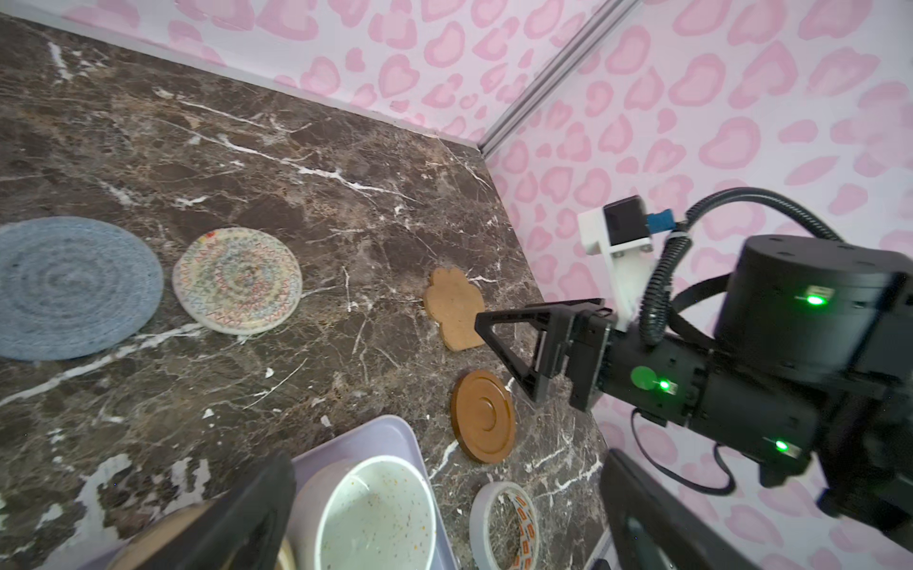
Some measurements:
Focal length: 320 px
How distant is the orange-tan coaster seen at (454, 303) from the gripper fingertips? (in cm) 38.1 cm
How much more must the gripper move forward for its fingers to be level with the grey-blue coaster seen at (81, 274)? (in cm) 16.0 cm
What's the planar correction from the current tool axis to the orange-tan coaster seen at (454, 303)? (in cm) 2.0 cm right; 14.8 cm down
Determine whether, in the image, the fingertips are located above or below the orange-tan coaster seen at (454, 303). below
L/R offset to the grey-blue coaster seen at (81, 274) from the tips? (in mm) 271 mm left
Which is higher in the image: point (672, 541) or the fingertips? the fingertips
